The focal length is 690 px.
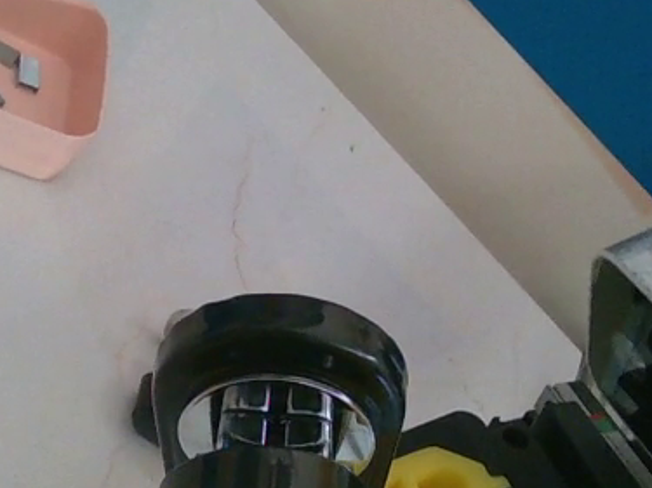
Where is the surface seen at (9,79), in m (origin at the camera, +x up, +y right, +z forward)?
(0.100, -0.191, 0.400)

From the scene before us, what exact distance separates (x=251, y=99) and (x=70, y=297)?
0.278 metres

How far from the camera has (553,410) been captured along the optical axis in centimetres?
16.5

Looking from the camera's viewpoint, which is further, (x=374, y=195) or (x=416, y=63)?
(x=416, y=63)

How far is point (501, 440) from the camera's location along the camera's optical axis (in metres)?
0.159

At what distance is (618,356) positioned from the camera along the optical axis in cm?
13.0

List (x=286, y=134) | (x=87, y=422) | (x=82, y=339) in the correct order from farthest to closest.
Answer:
(x=286, y=134), (x=82, y=339), (x=87, y=422)

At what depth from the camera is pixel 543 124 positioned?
0.671 metres

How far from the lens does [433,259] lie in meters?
0.600

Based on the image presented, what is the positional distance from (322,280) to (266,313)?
382mm

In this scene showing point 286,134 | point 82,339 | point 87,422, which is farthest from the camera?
point 286,134

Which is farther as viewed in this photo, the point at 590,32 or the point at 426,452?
the point at 590,32

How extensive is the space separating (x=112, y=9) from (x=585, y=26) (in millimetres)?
402

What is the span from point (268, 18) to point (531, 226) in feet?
1.084

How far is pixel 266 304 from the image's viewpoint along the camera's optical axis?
0.101 meters

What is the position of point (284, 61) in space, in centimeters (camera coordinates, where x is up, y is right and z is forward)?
(16.8, -4.0, 64.5)

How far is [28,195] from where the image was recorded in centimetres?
35.9

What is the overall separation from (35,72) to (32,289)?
0.518ft

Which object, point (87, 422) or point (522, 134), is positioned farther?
point (522, 134)

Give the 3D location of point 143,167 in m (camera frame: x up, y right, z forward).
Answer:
(0.049, -0.117, 0.433)

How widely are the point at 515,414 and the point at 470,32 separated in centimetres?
35.5

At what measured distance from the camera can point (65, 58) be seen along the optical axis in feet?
1.432

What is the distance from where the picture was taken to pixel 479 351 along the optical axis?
559mm
